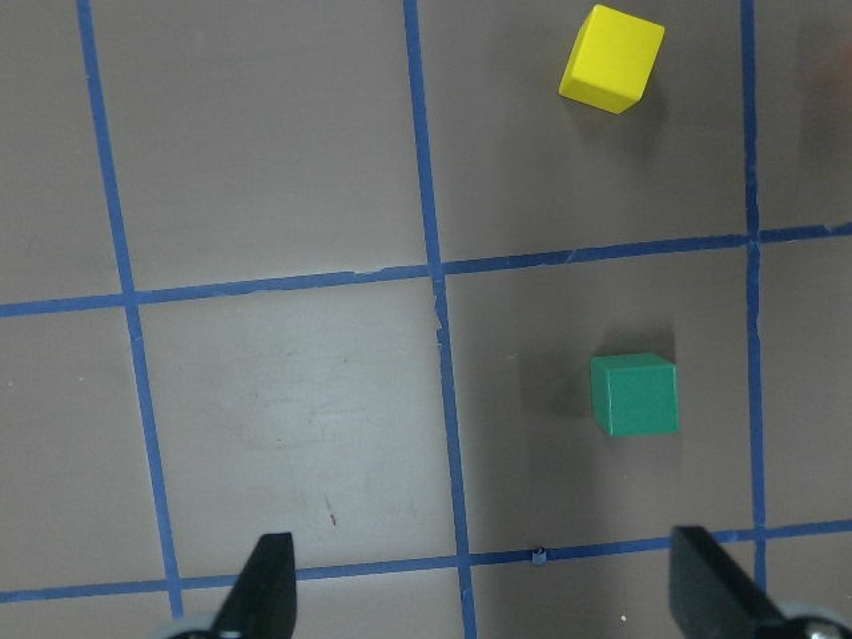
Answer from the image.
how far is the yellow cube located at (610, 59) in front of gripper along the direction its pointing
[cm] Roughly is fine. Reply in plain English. The forward offset of the yellow cube located at (610, 59) from the gripper's fingertips along the approach axis is 27 cm.
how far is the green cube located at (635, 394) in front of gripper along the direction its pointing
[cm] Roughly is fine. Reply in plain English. The forward offset of the green cube located at (635, 394) from the gripper's fingertips along the approach axis is 27 cm.
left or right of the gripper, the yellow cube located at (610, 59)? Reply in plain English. Measured against the claw, the yellow cube located at (610, 59) lies right.
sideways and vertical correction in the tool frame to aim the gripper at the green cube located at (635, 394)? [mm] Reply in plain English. In the gripper's frame, pointing the fingers straight at the green cube located at (635, 394) calls for a shift of 130 mm to the right and 25 mm down.
